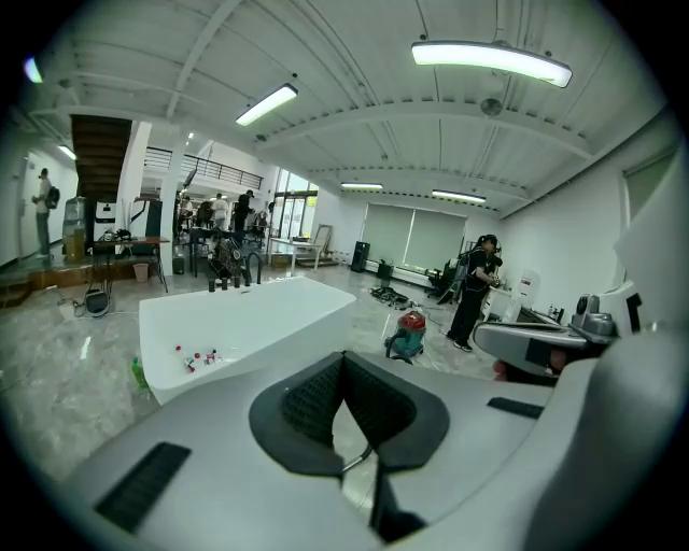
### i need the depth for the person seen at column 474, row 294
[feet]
About 6.3 feet.

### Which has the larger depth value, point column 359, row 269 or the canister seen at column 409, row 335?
Point column 359, row 269.

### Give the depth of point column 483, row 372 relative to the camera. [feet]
About 4.6 feet.

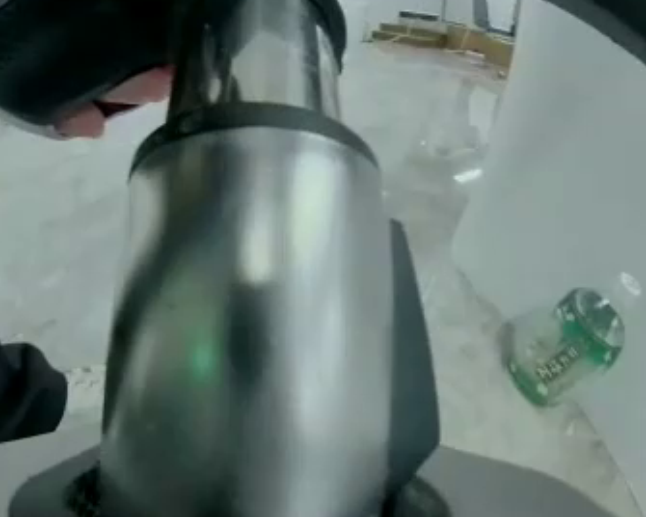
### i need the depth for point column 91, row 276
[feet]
About 1.5 feet.

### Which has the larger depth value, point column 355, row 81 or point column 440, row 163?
Point column 355, row 81.

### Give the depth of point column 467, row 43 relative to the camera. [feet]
About 10.0 feet.

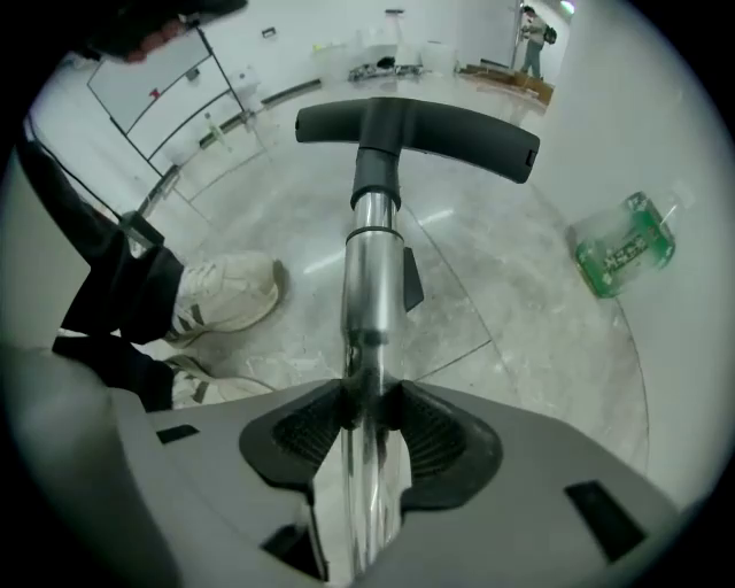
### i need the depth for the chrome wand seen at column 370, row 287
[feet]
About 0.3 feet.

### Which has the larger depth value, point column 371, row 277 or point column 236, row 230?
Point column 236, row 230.

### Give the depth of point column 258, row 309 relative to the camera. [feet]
About 0.7 feet.

